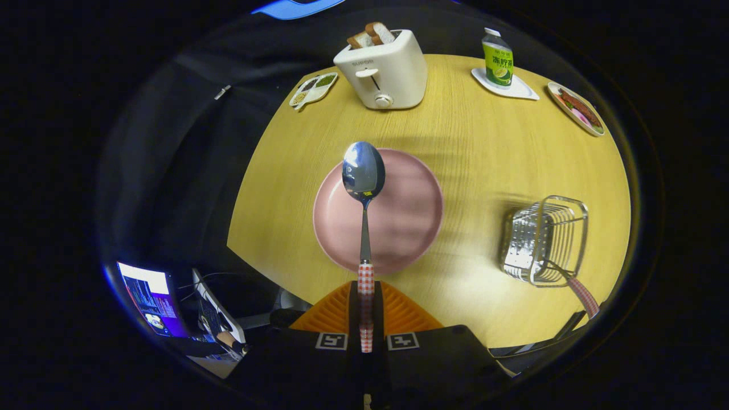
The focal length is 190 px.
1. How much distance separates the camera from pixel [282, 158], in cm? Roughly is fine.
About 41 centimeters
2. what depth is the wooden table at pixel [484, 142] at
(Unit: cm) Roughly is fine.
About 24 centimeters
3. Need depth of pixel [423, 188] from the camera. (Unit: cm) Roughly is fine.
About 26 centimeters
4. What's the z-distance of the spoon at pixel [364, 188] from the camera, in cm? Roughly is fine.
About 15 centimeters
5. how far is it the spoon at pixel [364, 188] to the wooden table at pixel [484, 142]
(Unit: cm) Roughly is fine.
About 23 centimeters
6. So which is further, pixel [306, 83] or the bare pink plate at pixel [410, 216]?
Pixel [306, 83]
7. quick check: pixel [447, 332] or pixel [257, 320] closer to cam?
Pixel [447, 332]
